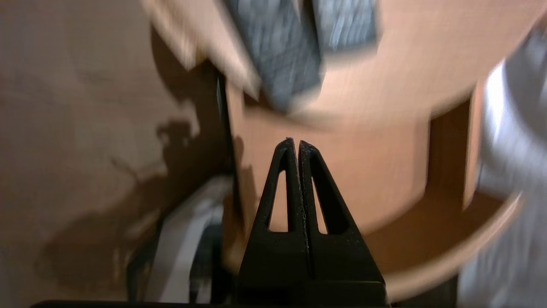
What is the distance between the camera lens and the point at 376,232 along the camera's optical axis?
354mm

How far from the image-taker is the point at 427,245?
0.998 ft

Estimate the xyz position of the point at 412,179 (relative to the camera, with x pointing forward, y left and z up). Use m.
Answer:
(0.368, -0.182, -0.027)

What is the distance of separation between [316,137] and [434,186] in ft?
0.552

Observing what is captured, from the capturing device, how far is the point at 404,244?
12.57 inches

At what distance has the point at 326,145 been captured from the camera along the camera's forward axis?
346 mm

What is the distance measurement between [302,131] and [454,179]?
0.190 meters

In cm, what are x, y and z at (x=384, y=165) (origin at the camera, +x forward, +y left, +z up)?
(35.8, -14.1, -0.9)

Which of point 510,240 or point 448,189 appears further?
point 510,240

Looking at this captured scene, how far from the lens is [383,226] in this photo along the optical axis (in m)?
0.358

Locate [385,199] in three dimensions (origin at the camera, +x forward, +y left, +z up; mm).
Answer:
(363, -144, -52)

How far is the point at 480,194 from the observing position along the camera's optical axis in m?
0.326

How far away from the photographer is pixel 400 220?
35.5 cm

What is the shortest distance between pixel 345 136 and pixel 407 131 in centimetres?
8.3

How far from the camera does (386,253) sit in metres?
0.317

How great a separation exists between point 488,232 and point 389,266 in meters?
0.107

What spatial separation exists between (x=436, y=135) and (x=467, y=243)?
131 millimetres

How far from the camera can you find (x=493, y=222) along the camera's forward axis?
0.964 feet

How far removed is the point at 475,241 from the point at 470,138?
0.355ft
